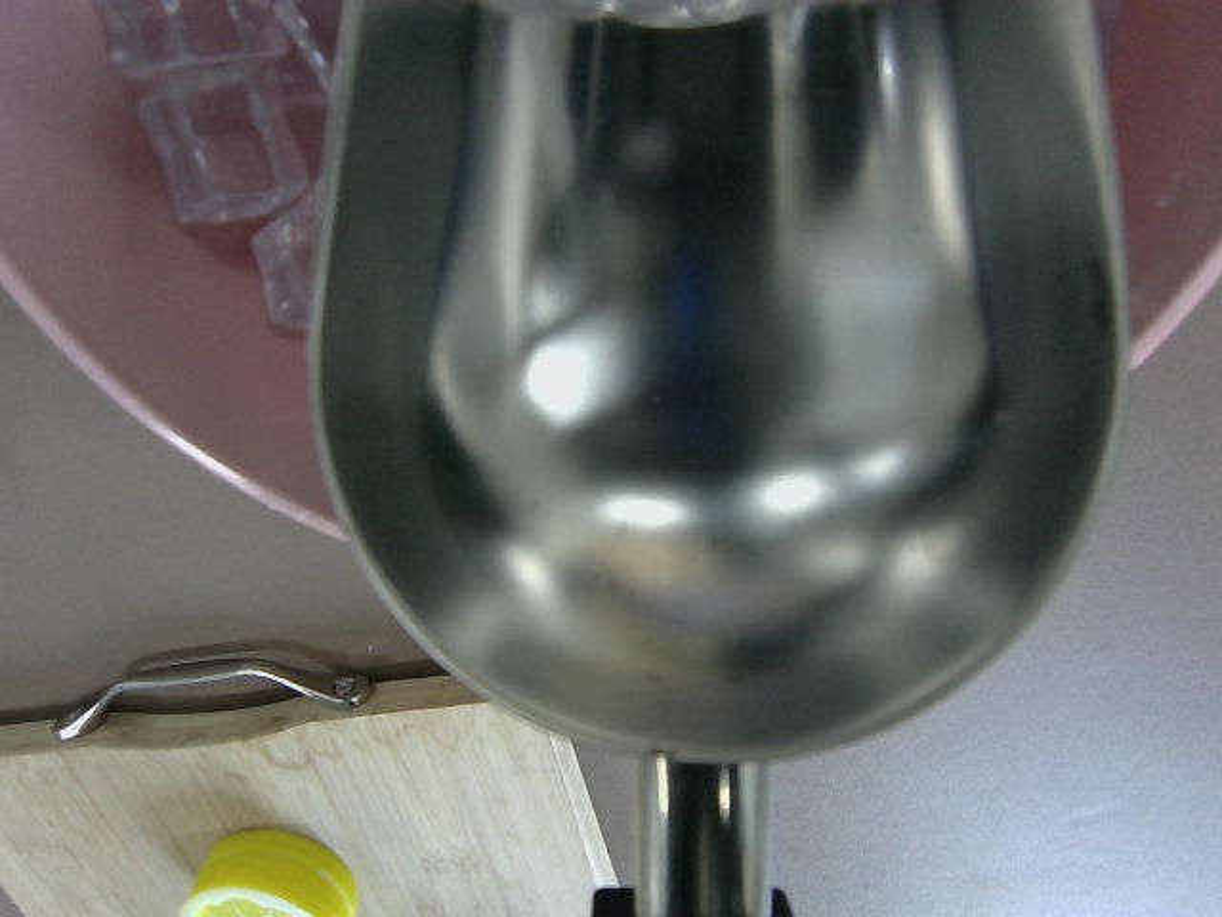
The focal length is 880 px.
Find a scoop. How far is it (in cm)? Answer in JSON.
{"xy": [718, 329], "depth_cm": 12.8}
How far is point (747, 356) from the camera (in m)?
0.128
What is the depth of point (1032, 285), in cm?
12.5
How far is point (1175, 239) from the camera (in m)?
0.125
